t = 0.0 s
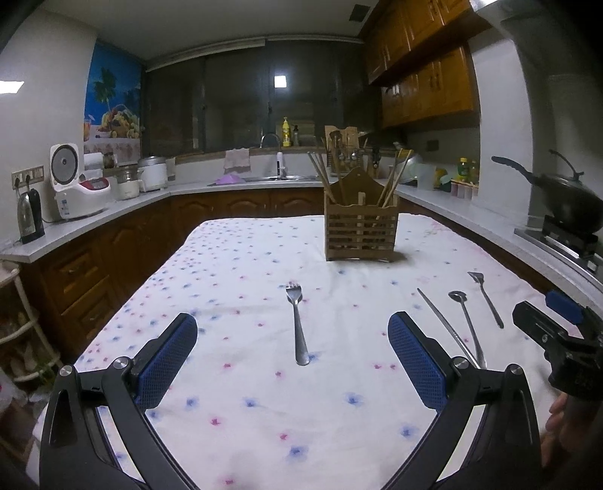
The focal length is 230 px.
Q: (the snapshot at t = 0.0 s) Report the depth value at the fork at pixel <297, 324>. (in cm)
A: approximately 28.6 centimetres
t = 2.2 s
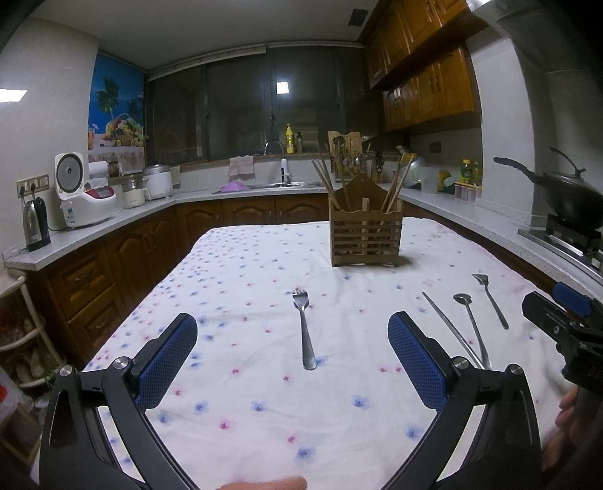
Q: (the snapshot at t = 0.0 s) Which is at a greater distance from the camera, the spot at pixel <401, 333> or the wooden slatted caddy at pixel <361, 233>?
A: the wooden slatted caddy at pixel <361, 233>
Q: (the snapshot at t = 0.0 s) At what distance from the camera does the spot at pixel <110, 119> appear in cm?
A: approximately 132.6 centimetres
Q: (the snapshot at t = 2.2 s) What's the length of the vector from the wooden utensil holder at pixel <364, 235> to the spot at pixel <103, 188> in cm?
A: approximately 124.7 centimetres
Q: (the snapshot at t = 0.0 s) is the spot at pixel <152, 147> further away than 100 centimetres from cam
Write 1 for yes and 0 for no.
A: 1
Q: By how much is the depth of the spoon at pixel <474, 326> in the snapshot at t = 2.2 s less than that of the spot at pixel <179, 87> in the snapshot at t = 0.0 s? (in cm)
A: 152.1 centimetres
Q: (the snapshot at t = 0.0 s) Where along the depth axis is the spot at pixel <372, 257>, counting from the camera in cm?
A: approximately 45.6 centimetres
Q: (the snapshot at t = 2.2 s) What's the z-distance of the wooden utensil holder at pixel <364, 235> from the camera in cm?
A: approximately 43.8 centimetres
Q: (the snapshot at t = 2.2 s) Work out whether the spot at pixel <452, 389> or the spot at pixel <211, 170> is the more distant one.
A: the spot at pixel <211, 170>
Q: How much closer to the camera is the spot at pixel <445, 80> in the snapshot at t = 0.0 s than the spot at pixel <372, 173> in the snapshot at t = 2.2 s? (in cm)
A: 96.4 centimetres
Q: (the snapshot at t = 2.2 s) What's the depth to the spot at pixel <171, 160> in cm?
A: approximately 203.5 centimetres
